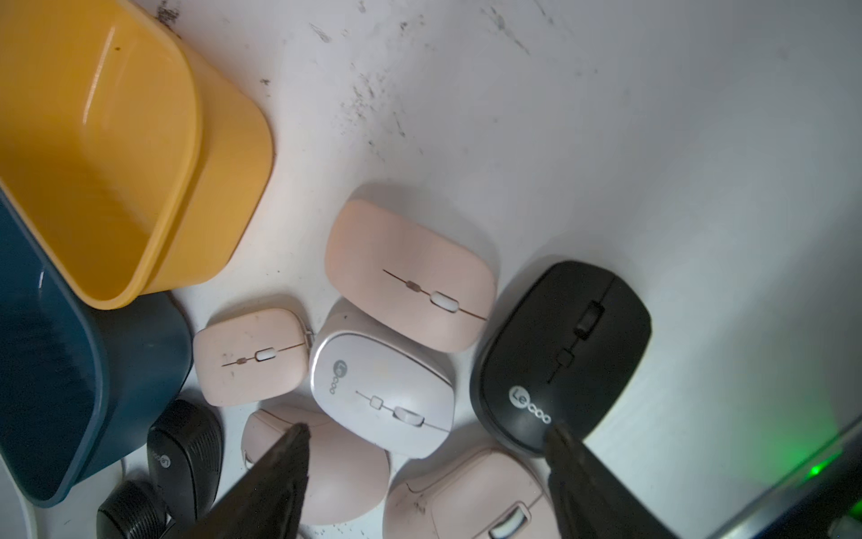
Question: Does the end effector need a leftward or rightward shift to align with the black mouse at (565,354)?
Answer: right

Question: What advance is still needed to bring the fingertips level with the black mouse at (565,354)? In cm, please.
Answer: 4.2

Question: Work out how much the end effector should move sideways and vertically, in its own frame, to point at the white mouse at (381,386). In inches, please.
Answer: 1.1 to the left; 1.7 down

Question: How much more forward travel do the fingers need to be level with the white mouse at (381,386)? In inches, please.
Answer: 2.4

